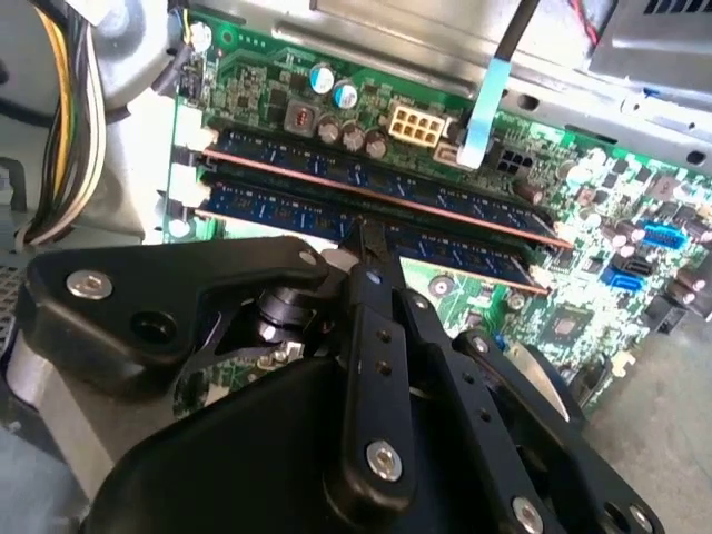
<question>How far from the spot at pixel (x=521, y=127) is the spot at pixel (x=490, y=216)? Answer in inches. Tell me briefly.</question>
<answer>About 1.6 in, straight-line.</answer>
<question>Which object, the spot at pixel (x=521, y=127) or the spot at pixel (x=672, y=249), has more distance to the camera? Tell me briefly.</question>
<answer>I think the spot at pixel (x=672, y=249).</answer>
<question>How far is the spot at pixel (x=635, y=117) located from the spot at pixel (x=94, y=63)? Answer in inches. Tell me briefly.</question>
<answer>The distance is about 8.4 in.</answer>
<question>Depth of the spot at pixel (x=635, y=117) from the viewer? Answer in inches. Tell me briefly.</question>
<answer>Its depth is about 7.2 in.</answer>
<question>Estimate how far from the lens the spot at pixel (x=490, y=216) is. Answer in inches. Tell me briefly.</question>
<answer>Somewhere near 6.4 in.</answer>
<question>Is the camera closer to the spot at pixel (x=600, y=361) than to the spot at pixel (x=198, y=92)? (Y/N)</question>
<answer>N</answer>
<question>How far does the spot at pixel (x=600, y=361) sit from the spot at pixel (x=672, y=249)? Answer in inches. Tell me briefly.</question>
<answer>That's roughly 2.7 in.</answer>
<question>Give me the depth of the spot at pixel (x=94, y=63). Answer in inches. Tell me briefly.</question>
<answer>Close to 6.1 in.</answer>
